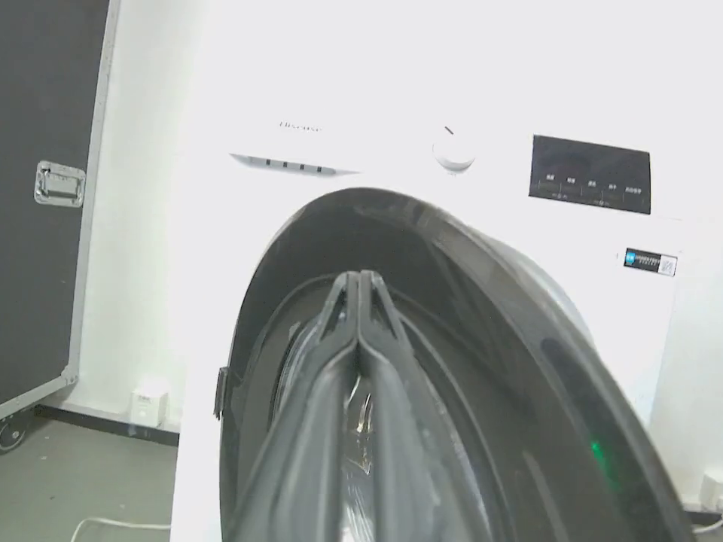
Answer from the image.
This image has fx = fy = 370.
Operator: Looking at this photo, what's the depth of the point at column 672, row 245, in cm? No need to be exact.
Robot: 44 cm
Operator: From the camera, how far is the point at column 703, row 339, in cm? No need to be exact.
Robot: 95 cm
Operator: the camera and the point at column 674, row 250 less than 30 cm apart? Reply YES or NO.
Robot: NO
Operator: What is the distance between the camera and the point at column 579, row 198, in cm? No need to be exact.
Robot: 44 cm
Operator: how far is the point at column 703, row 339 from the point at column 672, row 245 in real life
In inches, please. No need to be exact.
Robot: 31 in
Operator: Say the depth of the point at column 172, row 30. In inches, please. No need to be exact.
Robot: 38 in
